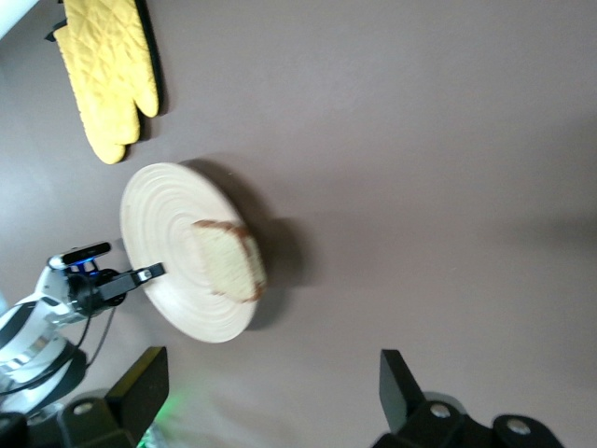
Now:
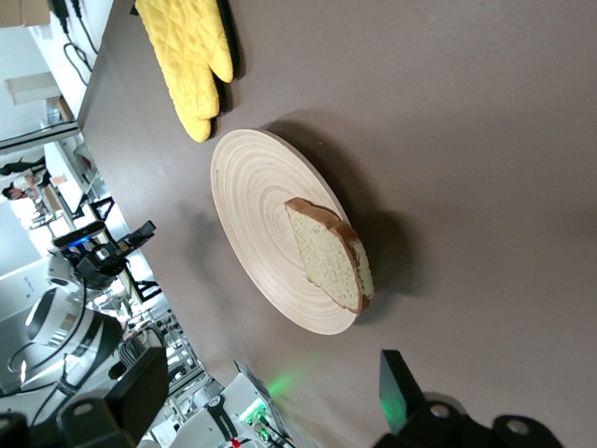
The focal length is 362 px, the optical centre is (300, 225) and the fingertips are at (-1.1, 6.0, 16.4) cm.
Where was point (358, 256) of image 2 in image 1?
[250, 248]
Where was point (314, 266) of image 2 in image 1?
[217, 275]
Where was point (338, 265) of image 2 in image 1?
[235, 262]
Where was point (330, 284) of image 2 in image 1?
[230, 285]
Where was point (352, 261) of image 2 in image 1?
[245, 253]
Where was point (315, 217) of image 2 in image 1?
[216, 227]
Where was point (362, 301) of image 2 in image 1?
[255, 288]
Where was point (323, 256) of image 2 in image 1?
[223, 260]
